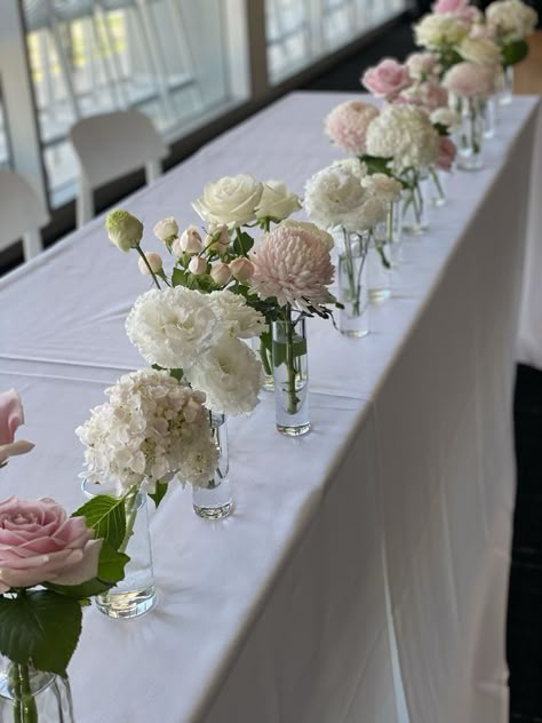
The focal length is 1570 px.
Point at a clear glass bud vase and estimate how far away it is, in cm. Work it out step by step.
Position in the image: (138, 563)
Opposite edges: (128, 492), (133, 617)
Size in pixels = sqrt((133 - 128)^2 + (617 - 492)^2) = 125 px
True size: about 13.8 cm
Distance from the camera = focal length * true size / size in pixels = 1570 * 13.8 / 125 = 173.3 cm
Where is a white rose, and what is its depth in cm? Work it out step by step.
Position in the image: (230, 200)
Opposite edges: (196, 211), (262, 190)
Size in pixels = sqrt((262 - 196)^2 + (211 - 190)^2) = 69 px
True size: about 8.8 cm
Distance from the camera = focal length * true size / size in pixels = 1570 * 8.8 / 69 = 200.2 cm
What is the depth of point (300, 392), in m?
2.073
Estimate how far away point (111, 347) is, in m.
2.440
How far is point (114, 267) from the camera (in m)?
2.848
